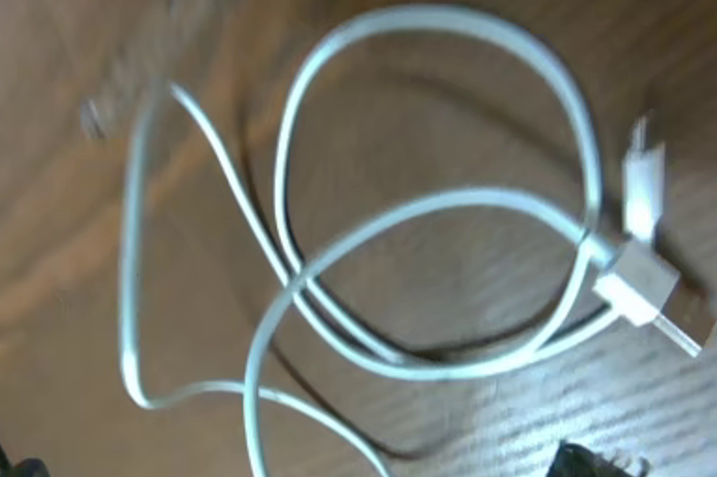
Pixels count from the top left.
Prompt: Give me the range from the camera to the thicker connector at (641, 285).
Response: 135 mm

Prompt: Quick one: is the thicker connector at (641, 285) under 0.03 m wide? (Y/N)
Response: Y

